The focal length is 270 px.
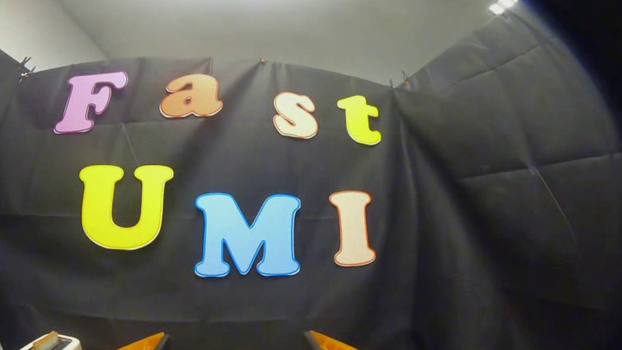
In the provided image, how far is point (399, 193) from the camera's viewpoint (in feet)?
3.553

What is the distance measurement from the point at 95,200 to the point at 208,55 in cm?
82.9

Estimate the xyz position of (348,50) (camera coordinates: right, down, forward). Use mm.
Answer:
(262, -826, 1405)

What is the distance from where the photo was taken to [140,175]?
738 mm

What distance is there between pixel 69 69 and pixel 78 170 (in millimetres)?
614

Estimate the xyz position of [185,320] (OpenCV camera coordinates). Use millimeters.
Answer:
(-361, 494, 630)

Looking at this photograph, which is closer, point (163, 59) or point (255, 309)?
point (255, 309)

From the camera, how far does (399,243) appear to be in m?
1.007

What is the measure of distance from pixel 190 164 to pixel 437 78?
1.071m

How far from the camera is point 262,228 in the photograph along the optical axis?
0.826m

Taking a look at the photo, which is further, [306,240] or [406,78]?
[406,78]

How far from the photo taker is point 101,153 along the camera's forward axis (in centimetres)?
71.1

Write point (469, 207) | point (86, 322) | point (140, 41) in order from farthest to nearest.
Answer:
1. point (140, 41)
2. point (469, 207)
3. point (86, 322)

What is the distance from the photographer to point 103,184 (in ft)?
2.225

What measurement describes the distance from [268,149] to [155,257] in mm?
556

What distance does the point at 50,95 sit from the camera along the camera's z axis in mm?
686

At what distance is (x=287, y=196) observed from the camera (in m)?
0.897

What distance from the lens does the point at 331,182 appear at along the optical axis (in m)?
0.982

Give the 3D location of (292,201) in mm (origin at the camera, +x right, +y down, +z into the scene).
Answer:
(-63, 99, 898)

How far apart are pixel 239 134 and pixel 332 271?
628 mm

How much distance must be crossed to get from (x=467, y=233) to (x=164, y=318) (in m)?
1.052

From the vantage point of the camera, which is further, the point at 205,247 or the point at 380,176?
the point at 380,176

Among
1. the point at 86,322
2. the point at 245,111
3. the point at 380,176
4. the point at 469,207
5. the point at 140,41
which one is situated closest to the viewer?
the point at 86,322
